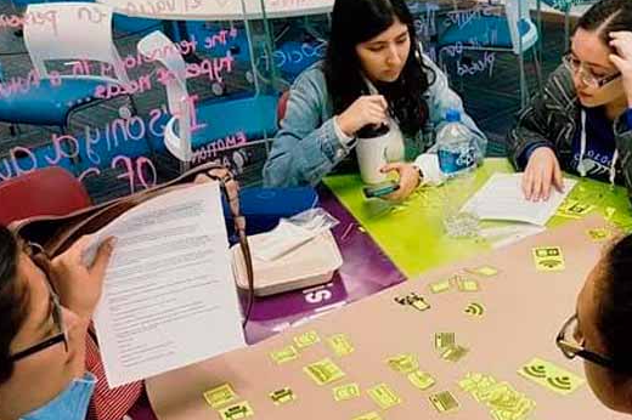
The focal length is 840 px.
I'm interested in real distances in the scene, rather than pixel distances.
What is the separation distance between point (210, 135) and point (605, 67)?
1.65 metres

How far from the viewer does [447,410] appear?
123 centimetres

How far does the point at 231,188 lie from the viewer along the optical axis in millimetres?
1349

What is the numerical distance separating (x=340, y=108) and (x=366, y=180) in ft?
0.90

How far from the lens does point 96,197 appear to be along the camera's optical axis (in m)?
2.83

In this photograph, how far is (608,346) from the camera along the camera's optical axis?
0.91m

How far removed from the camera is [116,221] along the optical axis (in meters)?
1.22

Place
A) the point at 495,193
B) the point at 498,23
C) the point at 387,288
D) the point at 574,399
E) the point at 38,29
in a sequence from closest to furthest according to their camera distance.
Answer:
1. the point at 574,399
2. the point at 387,288
3. the point at 495,193
4. the point at 38,29
5. the point at 498,23

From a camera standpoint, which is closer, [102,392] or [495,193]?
[102,392]

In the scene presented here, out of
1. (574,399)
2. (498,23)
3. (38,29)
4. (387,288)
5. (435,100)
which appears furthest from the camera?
(498,23)

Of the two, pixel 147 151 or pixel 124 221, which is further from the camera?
pixel 147 151

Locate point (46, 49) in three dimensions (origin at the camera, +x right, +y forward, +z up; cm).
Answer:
(-89, 286, 53)

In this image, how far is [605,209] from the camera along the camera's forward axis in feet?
5.87

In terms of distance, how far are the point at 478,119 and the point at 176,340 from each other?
321 centimetres

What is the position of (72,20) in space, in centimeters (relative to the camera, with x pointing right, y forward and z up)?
(-79, 282, 62)

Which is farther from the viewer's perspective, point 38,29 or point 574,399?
point 38,29

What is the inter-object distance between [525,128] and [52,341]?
1468 millimetres

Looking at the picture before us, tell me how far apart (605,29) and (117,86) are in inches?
68.8

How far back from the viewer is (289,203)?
74.4 inches

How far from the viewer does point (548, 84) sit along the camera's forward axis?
2.17 meters

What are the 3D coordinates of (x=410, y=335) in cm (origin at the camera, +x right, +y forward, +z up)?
(16, 142, -22)

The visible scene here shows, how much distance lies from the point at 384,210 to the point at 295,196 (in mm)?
206

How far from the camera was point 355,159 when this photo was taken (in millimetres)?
2157
